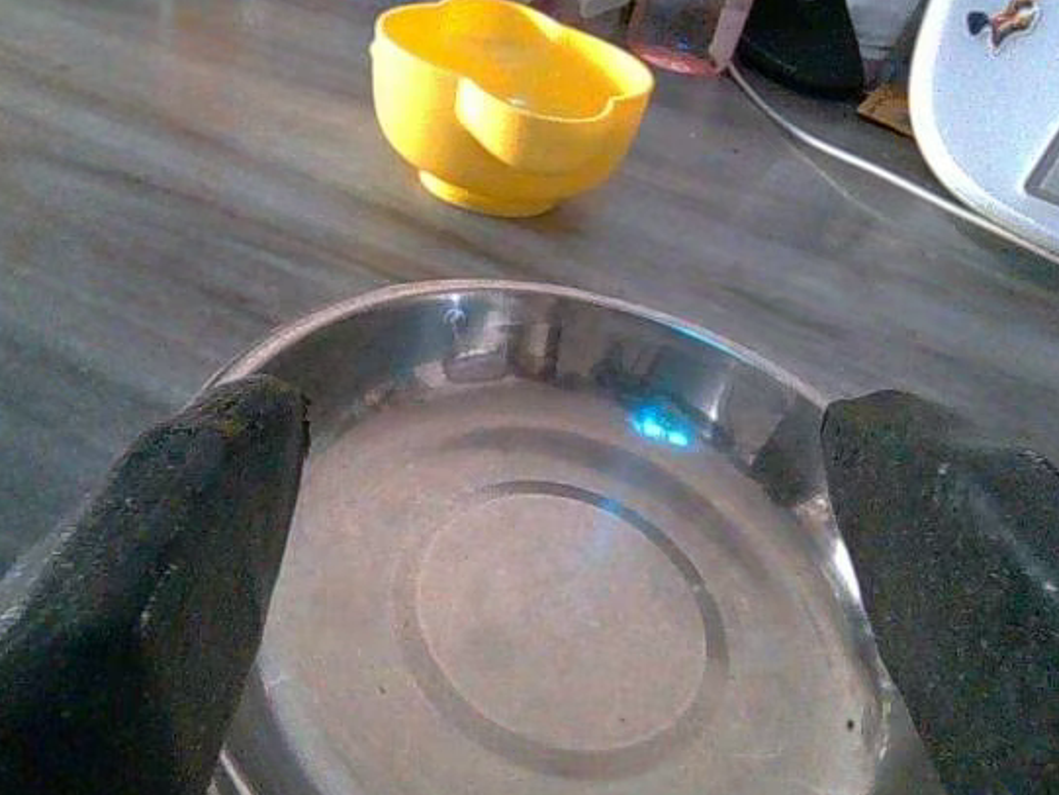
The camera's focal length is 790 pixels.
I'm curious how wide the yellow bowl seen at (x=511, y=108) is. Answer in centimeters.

Just about 9.4 cm.

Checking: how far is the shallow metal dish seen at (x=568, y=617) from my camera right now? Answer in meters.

Looks like 0.164 m.

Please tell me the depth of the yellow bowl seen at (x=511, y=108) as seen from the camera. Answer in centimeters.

It's roughly 25.0 cm from the lens.

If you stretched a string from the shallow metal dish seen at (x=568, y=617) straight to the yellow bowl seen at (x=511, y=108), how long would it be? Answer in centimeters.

I'd say 15.8 cm.

